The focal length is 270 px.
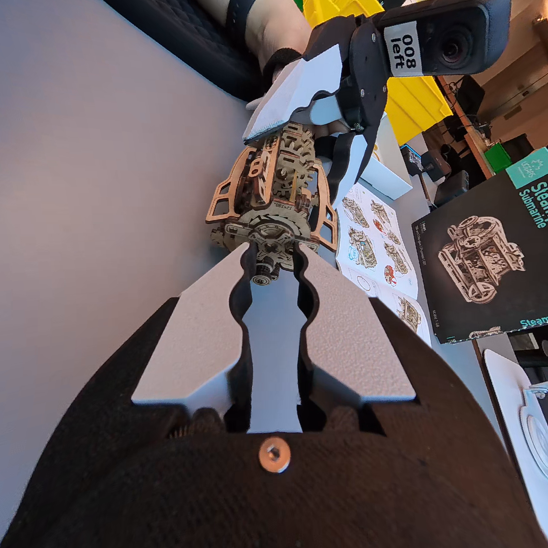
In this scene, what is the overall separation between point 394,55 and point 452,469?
0.915 ft

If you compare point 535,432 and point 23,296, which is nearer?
point 23,296

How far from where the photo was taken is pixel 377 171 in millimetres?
371

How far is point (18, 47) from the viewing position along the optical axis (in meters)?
0.162

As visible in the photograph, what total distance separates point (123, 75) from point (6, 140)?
10.5cm

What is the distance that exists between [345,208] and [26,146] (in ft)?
0.892

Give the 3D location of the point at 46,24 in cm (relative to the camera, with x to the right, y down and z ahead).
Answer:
(-15.2, -16.8, 17.9)

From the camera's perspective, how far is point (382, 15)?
20.9 cm

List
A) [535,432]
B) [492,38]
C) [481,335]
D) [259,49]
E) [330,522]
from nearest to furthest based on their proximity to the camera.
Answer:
1. [330,522]
2. [492,38]
3. [259,49]
4. [481,335]
5. [535,432]

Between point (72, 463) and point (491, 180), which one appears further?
point (491, 180)

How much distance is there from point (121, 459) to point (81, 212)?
138mm

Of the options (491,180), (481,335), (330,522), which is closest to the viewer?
(330,522)

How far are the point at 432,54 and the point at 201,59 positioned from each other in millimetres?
197

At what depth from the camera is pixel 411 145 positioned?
665mm

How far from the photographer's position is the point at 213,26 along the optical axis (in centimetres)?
26.5

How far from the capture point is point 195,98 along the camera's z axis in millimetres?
239

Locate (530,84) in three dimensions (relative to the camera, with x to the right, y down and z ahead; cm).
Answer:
(472.0, -348.2, 473.5)

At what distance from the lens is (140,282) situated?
15.2 cm

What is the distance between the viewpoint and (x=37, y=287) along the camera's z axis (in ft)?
0.409

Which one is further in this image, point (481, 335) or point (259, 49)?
point (481, 335)

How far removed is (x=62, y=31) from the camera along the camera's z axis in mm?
184

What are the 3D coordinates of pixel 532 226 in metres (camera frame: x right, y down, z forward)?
(0.279, -0.052, 0.283)

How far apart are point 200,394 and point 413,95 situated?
58.8cm
